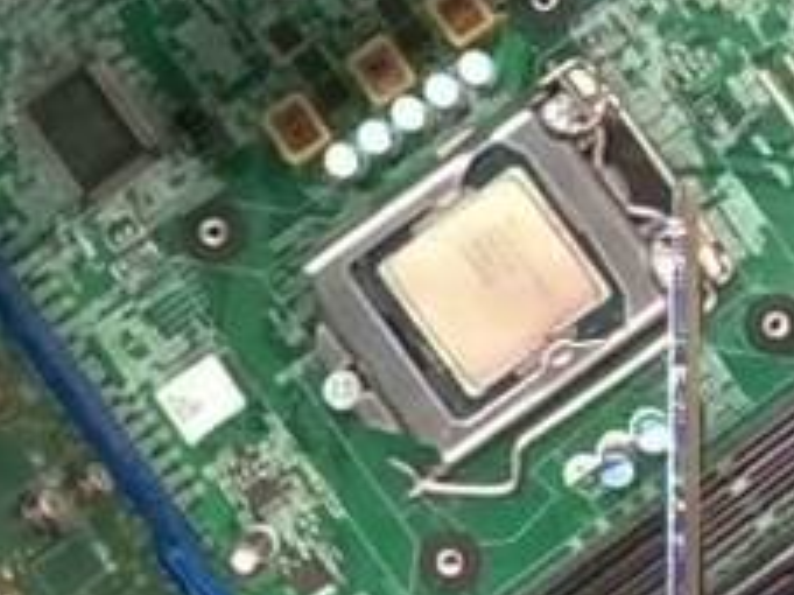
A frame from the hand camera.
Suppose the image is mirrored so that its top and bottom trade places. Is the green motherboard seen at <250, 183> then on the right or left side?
Left.
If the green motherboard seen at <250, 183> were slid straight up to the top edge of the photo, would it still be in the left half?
Yes.
